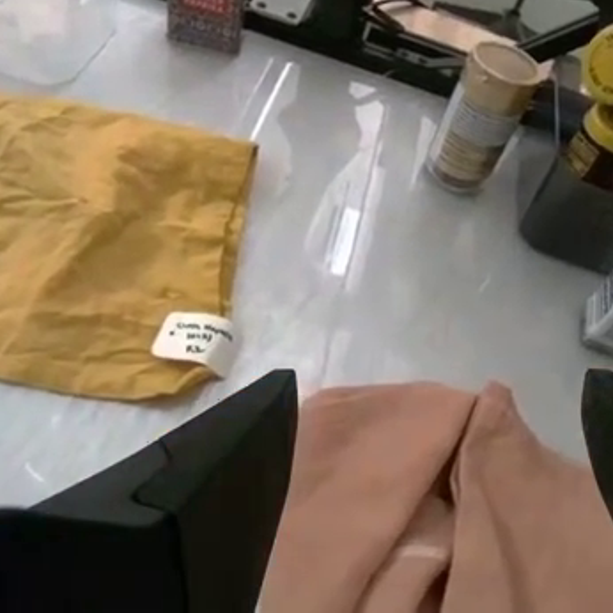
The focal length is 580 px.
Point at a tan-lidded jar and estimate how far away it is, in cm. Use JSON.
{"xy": [489, 100], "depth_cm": 42.9}
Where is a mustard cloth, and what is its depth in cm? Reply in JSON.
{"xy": [32, 217], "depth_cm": 34.9}
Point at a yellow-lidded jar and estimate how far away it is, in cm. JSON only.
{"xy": [612, 140], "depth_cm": 40.4}
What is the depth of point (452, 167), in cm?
48.0
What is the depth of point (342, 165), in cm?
47.9
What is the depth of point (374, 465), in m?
0.30
